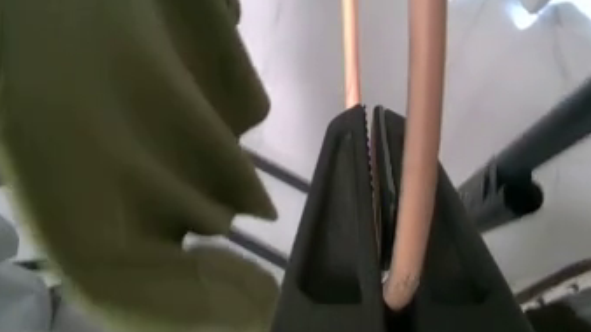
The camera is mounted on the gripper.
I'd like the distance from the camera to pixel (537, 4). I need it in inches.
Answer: 44.6 inches.
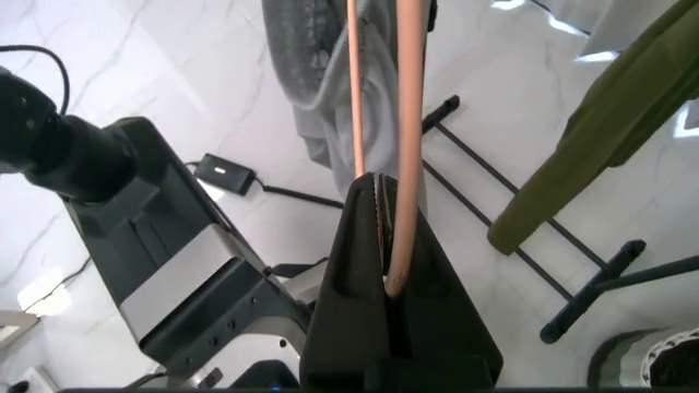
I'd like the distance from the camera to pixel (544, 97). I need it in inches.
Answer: 48.7 inches.
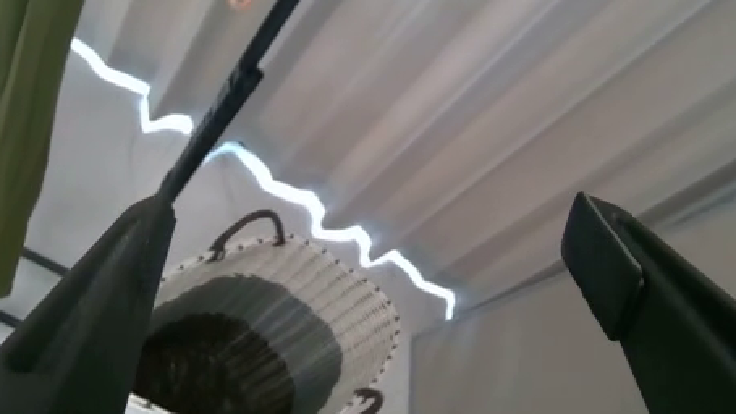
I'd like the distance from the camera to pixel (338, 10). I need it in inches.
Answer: 49.1 inches.
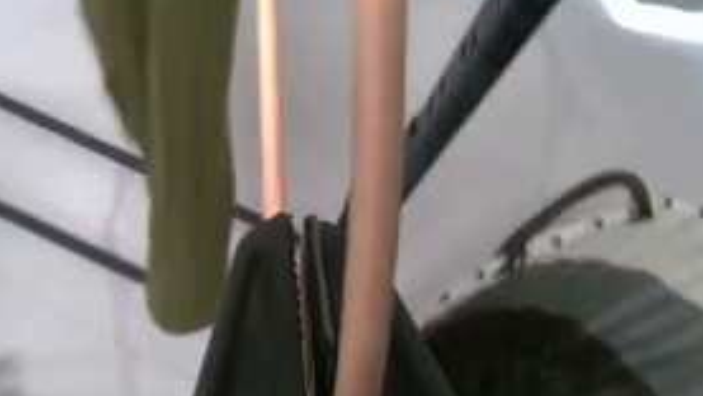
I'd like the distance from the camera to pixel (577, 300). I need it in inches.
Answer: 37.9 inches.
